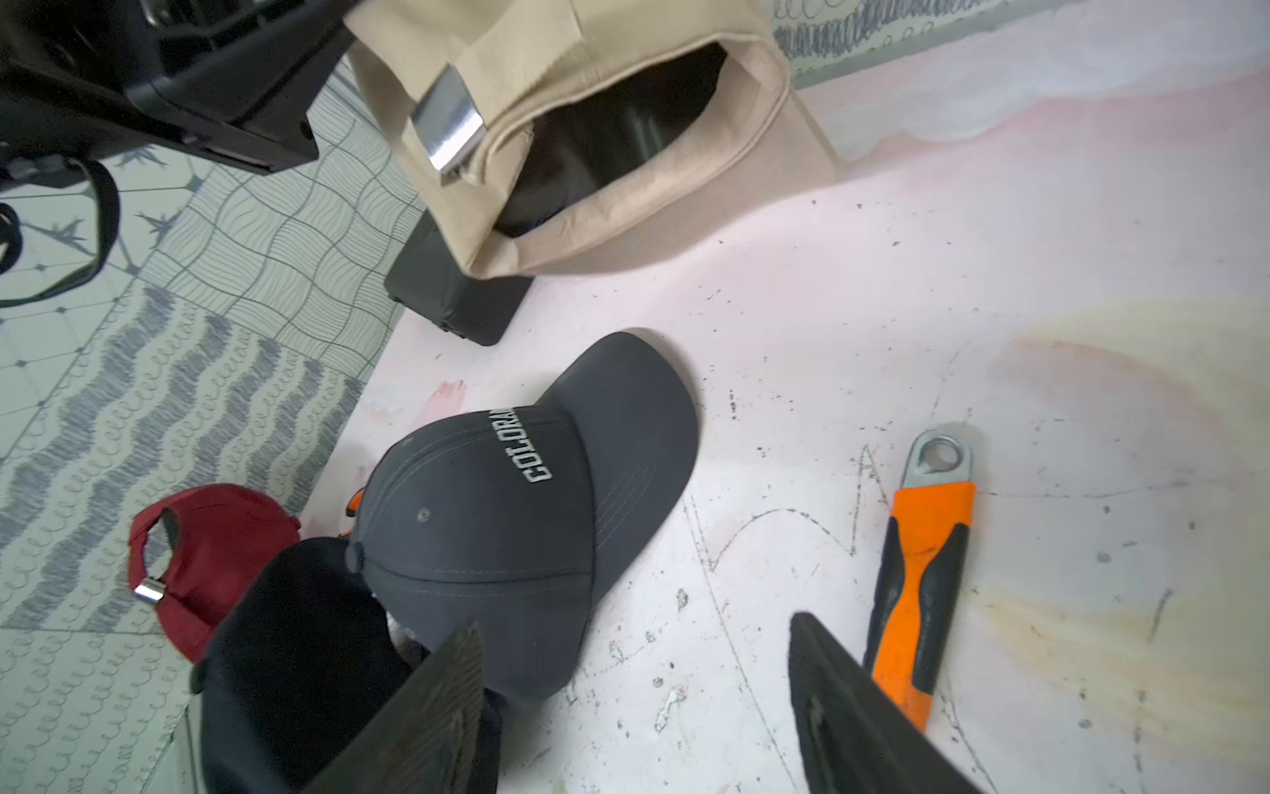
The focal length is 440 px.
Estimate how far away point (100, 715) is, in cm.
51.5
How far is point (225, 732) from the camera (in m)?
0.20
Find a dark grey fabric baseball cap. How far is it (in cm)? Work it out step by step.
Pixel: (513, 503)
Edge pixels: (423, 427), (635, 556)
Size in the image = √((635 − 423)² + (556 − 427)²) = 248 px
True size ≈ 14.9 cm
Distance from the camera = focal length × true size ÷ size in the image = 440 × 14.9 ÷ 248 = 26.4 cm
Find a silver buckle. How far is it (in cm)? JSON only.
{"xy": [447, 120], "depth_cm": 12.6}
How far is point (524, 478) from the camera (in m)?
0.26
